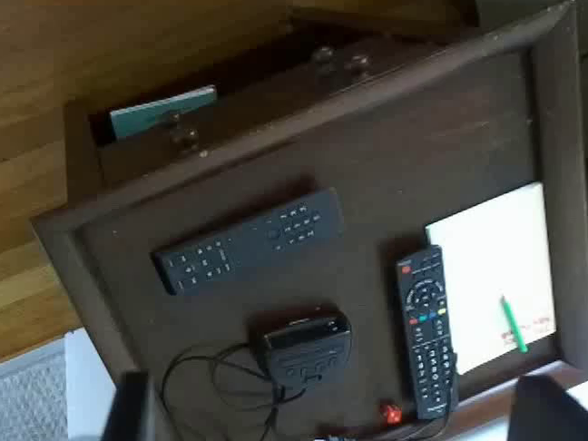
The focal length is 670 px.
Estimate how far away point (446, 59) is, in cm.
58.1
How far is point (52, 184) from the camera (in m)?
1.245
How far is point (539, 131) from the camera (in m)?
0.646
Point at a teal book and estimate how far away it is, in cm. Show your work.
Position in the image: (140, 112)
Endpoints: (113, 126), (216, 96)
Apparent size = √((216 - 113)² + (126 - 96)²) = 107 px
Real size ≈ 16.0 cm
Depth = focal length × real size / apparent size = 670 × 16.0 / 107 = 100.2 cm
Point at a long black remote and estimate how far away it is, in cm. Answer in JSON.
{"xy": [418, 269], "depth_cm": 66.8}
